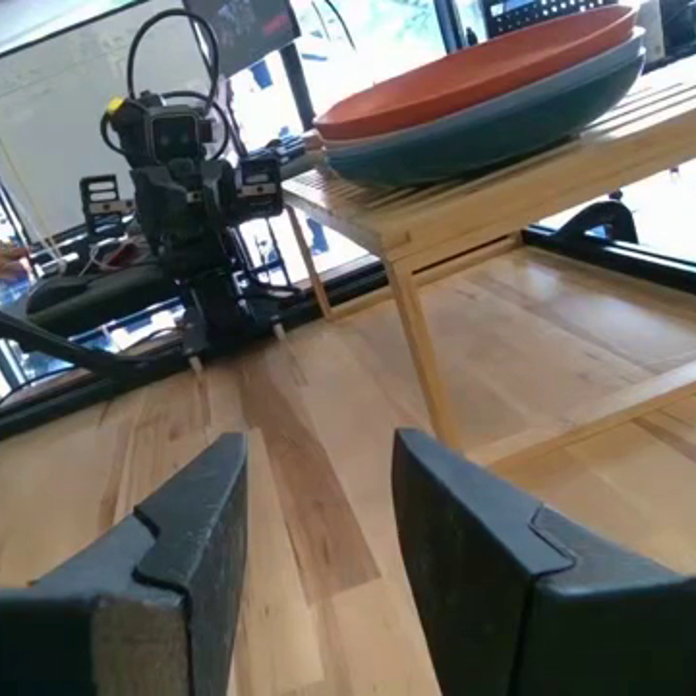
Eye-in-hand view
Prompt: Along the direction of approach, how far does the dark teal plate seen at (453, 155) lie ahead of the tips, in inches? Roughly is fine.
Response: Approximately 10 inches.

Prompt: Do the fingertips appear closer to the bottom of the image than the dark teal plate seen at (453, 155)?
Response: Yes.

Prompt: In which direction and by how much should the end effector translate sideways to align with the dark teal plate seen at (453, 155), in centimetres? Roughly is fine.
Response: About 9 centimetres right, I think.

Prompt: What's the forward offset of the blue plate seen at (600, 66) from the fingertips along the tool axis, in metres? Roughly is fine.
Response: It's 0.24 metres.

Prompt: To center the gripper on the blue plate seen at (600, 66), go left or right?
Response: Should be right.

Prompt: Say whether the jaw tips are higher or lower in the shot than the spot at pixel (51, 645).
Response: In the shot, the jaw tips appear higher than the spot at pixel (51, 645).

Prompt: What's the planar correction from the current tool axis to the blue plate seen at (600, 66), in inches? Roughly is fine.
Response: The gripper should go 6 inches right and 3 inches up.

